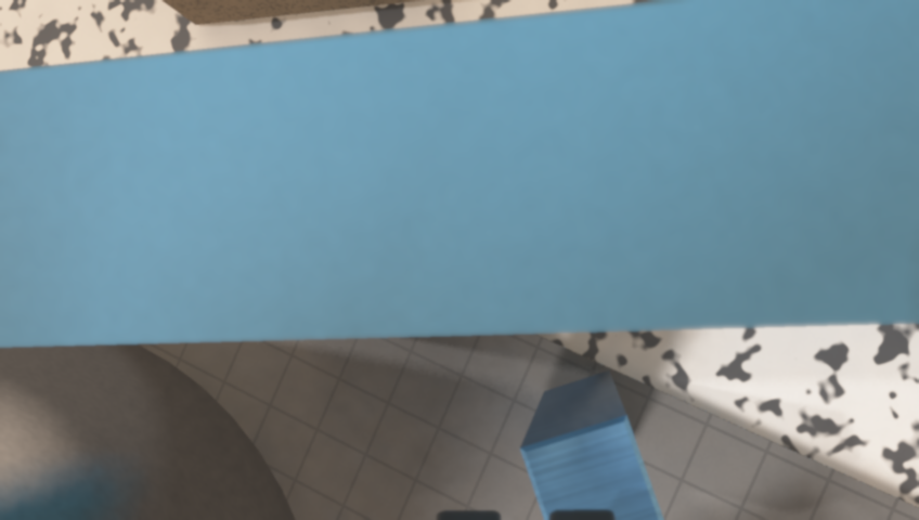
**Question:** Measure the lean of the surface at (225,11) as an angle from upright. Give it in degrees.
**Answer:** approximately 0°

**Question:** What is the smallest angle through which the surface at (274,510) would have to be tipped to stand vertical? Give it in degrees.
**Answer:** approximately 5°

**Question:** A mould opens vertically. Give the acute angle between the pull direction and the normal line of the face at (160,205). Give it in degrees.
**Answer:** approximately 0°

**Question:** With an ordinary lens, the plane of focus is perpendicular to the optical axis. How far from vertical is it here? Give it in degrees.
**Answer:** approximately 79°

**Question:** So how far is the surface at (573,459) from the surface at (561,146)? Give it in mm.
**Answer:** approximately 70 millimeters

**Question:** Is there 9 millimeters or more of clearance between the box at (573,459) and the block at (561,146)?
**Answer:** yes

